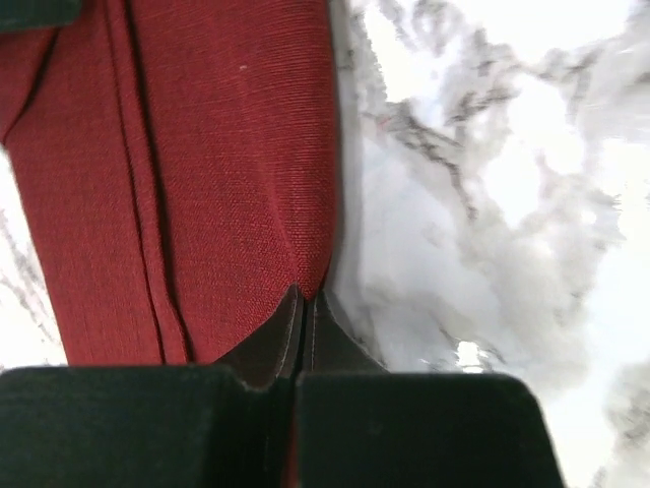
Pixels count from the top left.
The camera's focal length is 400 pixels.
What distance separates pixel column 6, row 312 from the camera?
[A] 52 centimetres
[B] 36 centimetres
[C] 25 centimetres
C
Seen from the camera, which is farther off, pixel column 102, row 314 or pixel column 532, row 211?
[A] pixel column 532, row 211
[B] pixel column 102, row 314
B
Camera-to-pixel column 39, row 75 range?
[A] 5 centimetres
[B] 10 centimetres
[C] 18 centimetres
C
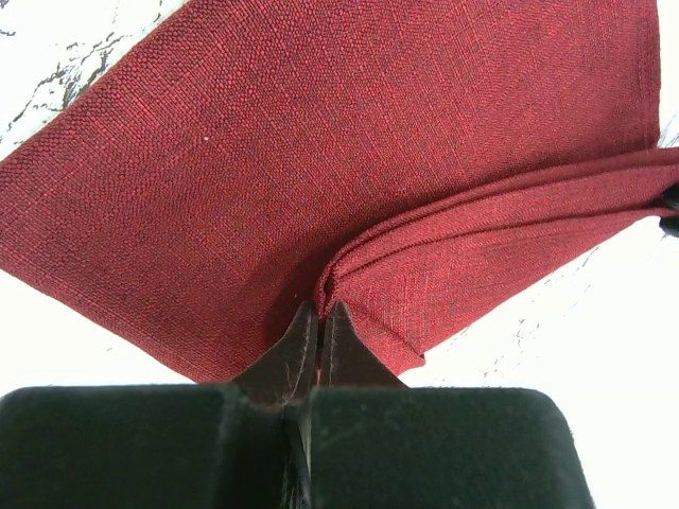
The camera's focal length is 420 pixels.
What distance separates pixel column 576, row 267 from the camera?
[A] 26 centimetres
[B] 53 centimetres
A
Seen from the camera, which is farther off, pixel column 587, row 206 or pixel column 588, row 58?
[A] pixel column 588, row 58
[B] pixel column 587, row 206
B
Camera-to-pixel column 514, row 220 range?
[A] 19 centimetres
[B] 33 centimetres
A
